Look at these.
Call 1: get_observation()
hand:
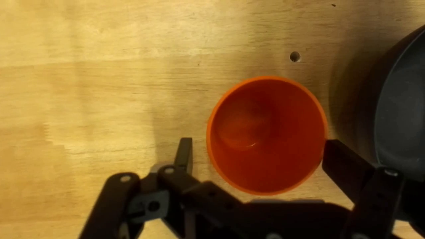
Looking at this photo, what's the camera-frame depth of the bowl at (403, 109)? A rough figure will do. Roughly 9 in
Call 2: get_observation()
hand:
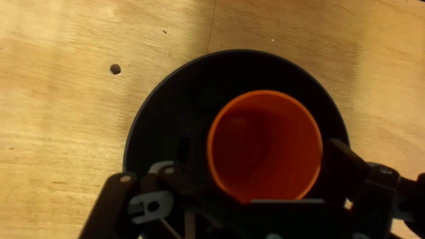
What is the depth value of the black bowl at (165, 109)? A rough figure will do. Roughly 7 in
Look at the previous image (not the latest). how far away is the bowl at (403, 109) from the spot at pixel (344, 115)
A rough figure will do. Roughly 2 in
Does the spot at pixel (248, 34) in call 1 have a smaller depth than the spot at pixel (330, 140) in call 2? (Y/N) N
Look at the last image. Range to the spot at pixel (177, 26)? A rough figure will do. Roughly 9 in
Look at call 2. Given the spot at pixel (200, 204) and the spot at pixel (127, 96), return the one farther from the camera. The spot at pixel (127, 96)
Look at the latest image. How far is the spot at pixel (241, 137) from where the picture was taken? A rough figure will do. Roughly 9 in
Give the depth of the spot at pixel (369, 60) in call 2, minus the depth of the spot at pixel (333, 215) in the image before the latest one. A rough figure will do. 7 in
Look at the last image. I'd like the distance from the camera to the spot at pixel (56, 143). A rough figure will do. Roughly 8 in
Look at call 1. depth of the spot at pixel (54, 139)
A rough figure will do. Roughly 9 in
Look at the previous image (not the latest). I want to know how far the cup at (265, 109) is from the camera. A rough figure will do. Roughly 9 in
